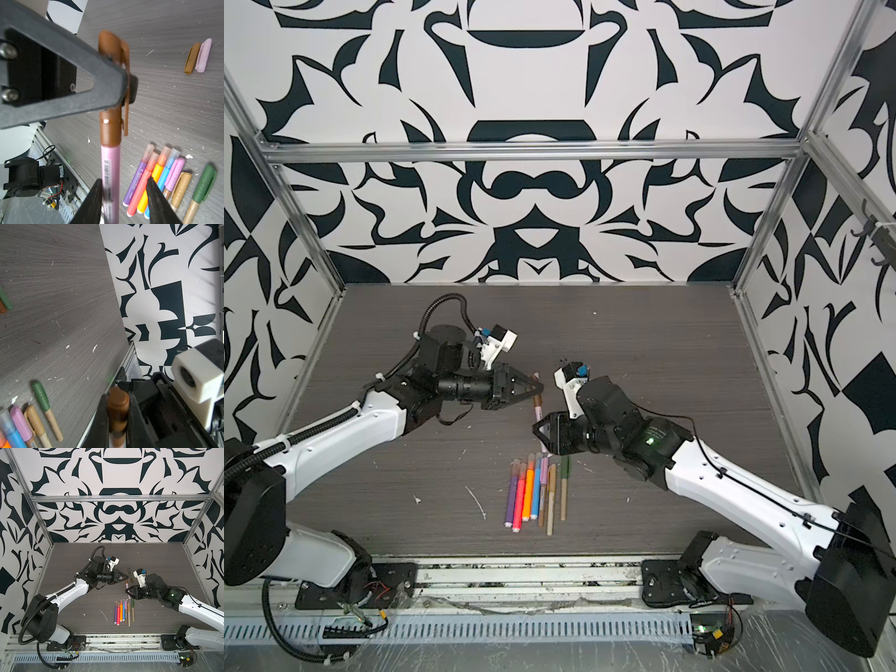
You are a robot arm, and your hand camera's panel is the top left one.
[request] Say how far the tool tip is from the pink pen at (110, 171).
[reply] ~0.027 meters
